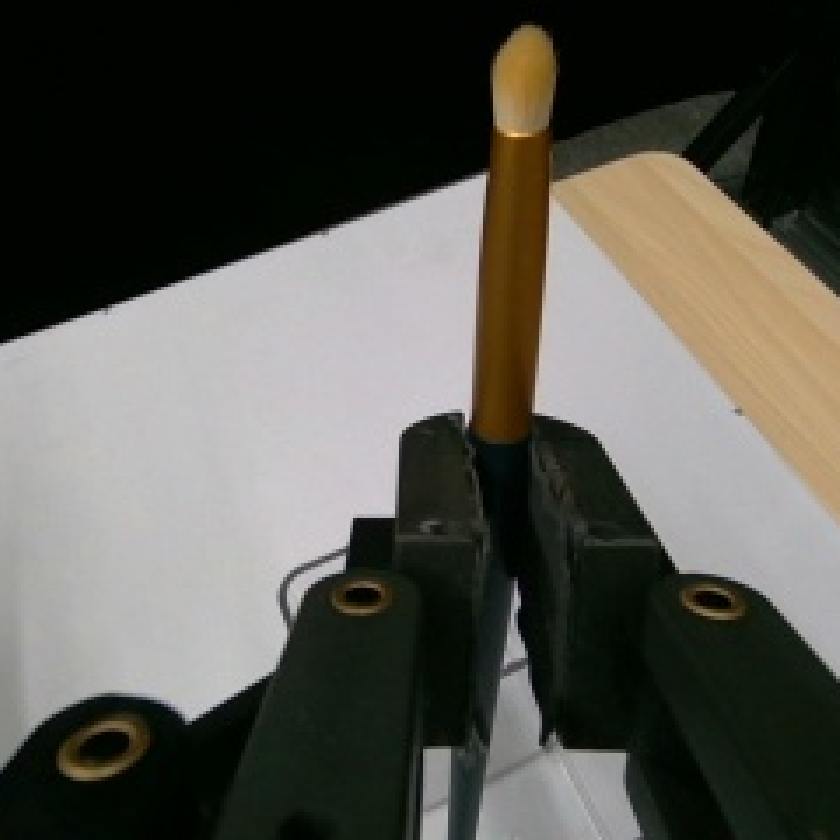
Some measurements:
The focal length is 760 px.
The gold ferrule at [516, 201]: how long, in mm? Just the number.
35

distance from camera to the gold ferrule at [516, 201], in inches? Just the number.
3.2

